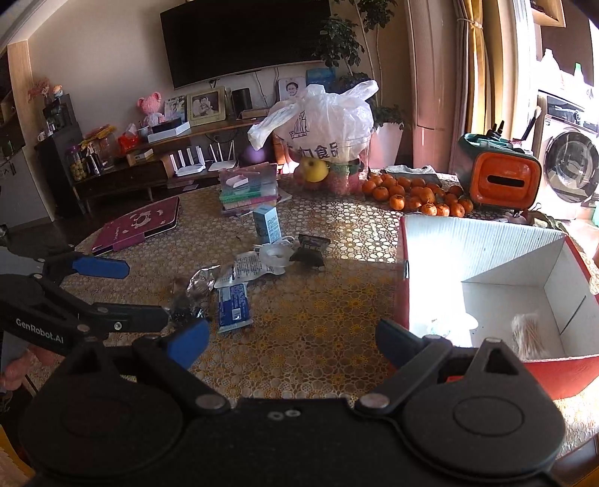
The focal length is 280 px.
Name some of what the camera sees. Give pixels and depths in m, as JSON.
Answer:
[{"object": "maroon notebook", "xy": [138, 225], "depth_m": 0.624}, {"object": "blue wrapper", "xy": [233, 305], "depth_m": 0.382}, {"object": "crumpled foil wrapper", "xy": [200, 279], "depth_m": 0.406}, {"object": "red shoe box", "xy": [486, 247], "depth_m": 0.323}]

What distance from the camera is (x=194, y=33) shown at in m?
1.40

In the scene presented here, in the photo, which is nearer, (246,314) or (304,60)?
(246,314)

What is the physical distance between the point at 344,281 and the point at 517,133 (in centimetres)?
149.3

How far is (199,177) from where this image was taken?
6.206 ft

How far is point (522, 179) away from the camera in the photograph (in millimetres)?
436

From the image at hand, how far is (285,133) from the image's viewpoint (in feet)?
1.79

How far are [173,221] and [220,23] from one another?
1686 mm

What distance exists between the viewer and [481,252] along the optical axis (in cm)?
33.0

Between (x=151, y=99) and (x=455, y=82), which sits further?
(x=151, y=99)

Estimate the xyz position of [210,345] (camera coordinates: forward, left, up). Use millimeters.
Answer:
(348, 110, -120)

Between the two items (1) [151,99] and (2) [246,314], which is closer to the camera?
(2) [246,314]

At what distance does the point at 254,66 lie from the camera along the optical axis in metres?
1.58

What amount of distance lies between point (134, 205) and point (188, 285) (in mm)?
2066

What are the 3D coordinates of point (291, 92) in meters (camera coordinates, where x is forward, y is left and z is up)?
(1.728, 0.015, 1.150)

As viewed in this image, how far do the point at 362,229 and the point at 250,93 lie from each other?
1700 mm

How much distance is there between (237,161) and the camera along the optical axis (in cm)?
190.1

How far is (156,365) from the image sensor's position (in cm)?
6.6
